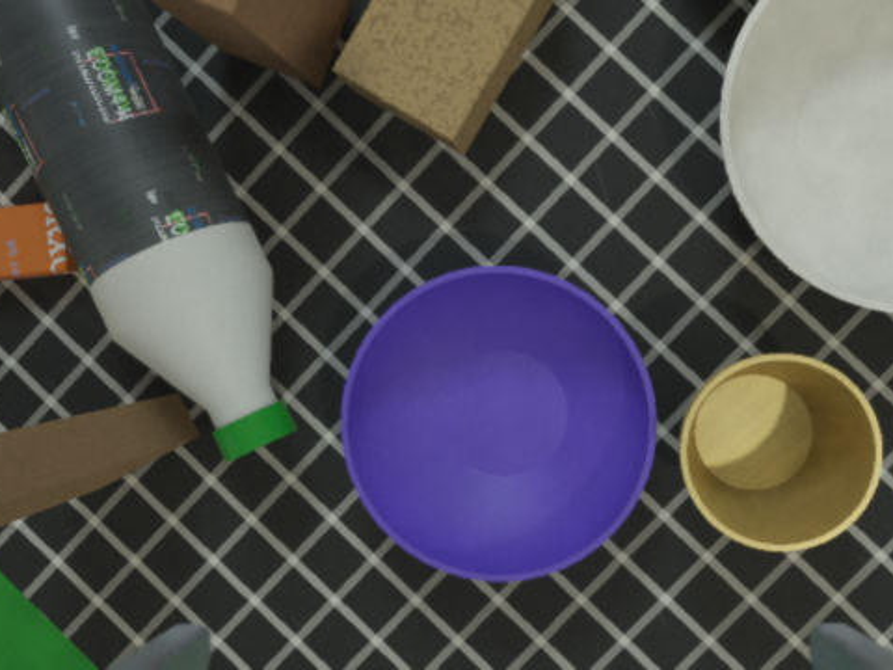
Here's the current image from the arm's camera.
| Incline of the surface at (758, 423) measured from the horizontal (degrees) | 0 degrees |
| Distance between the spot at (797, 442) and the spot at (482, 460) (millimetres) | 130 millimeters |
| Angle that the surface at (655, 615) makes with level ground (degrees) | 0 degrees |
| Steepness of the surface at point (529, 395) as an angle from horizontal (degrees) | 0 degrees |
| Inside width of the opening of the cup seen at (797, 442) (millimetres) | 66 millimeters |
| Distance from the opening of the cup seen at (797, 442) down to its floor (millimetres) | 54 millimeters |
